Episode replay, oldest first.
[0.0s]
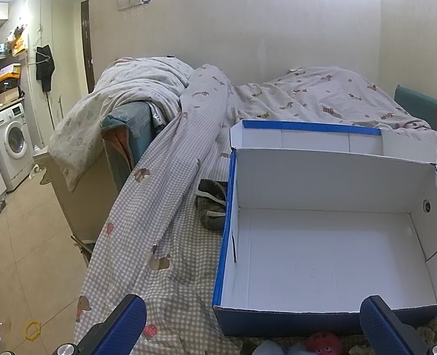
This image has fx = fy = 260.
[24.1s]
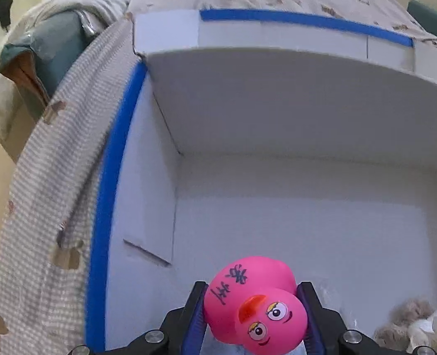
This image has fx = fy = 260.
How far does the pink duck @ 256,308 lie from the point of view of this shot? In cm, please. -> 8 cm
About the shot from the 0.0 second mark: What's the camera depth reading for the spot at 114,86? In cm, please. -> 78 cm
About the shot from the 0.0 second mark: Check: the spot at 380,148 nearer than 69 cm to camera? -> Yep
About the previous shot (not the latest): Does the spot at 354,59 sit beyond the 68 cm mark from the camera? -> Yep
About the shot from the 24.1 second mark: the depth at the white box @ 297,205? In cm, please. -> 22 cm
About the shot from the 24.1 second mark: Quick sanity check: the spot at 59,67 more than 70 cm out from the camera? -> Nope
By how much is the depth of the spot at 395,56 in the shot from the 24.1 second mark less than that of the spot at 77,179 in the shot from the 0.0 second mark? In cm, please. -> 44 cm
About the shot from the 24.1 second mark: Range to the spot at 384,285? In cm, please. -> 18 cm
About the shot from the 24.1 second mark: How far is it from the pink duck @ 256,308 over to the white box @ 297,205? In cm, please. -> 16 cm
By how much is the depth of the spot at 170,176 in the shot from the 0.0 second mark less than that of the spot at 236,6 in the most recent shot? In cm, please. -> 24 cm
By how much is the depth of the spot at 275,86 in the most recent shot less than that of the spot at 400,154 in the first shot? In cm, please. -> 28 cm
